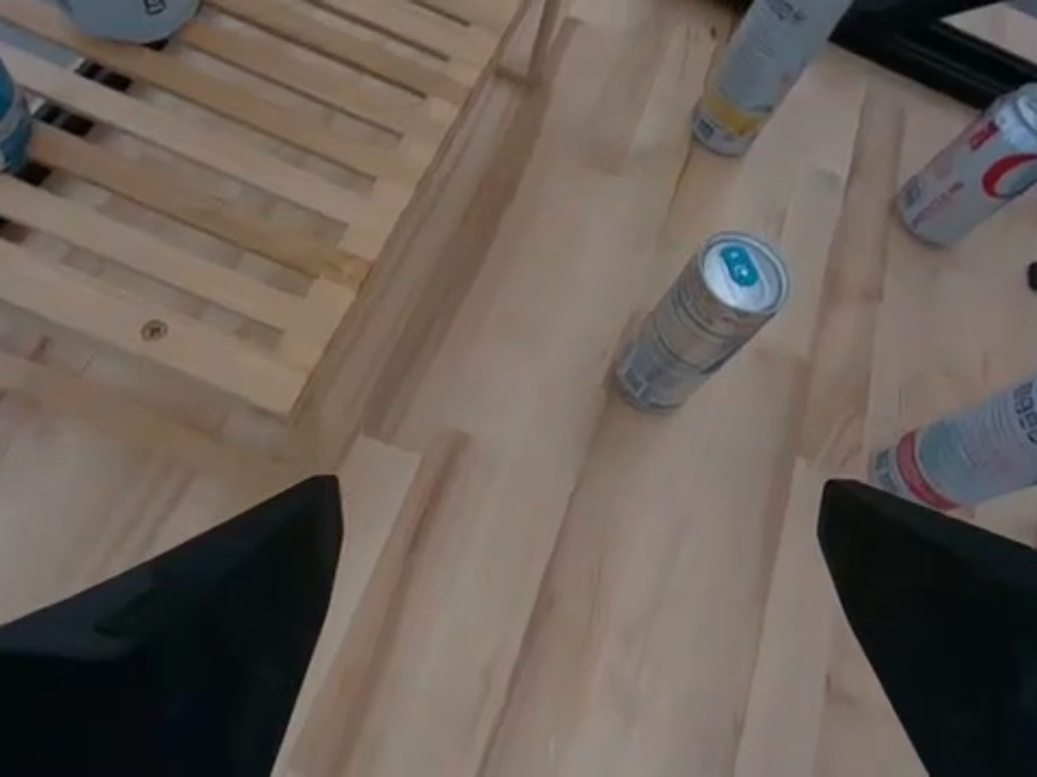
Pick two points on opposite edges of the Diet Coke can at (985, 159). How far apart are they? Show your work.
Physical span ≈ 5.9 cm
Endpoints: (962, 134), (1016, 193)
Span in pixels = √((1016 − 962)² + (193 − 134)²) = 80 px
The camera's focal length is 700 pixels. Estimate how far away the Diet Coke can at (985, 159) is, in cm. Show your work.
Distance = focal length × physical span / span in pixels = 700 × 5.9 / 80 = 51.6 cm
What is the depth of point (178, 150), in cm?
27.7
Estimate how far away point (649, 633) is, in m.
0.412
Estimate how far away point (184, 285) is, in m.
0.254
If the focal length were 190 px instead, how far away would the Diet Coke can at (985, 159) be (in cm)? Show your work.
Distance = focal length × physical span / span in pixels = 190 × 5.9 / 80 = 14.0 cm
